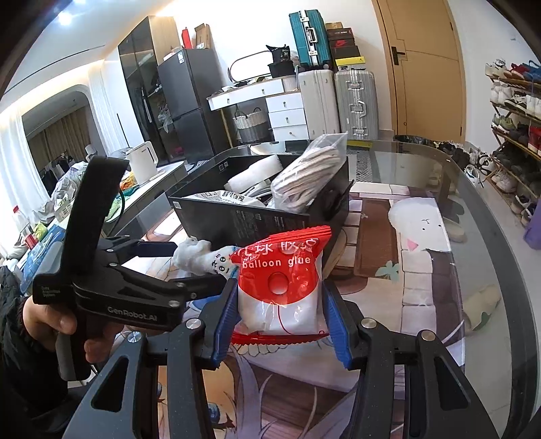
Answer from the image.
Prompt: Which of the two, the surface at (x=358, y=293) or the surface at (x=222, y=382), is further from the camera? Tell me briefly.
Response: The surface at (x=358, y=293) lies farther out.

Prompt: depth from camera for the surface at (x=314, y=188)
Tell me briefly.
Response: Estimated at 13.5 centimeters.

Prompt: Which is closer to the camera if you compare the surface at (x=297, y=74) and the surface at (x=373, y=159)? Tell me briefly.
Response: Going with the surface at (x=373, y=159).

Prompt: Find the distance between the surface at (x=112, y=296) and the camera. Tell me briefly.
Response: It's about 8.8 centimeters away.

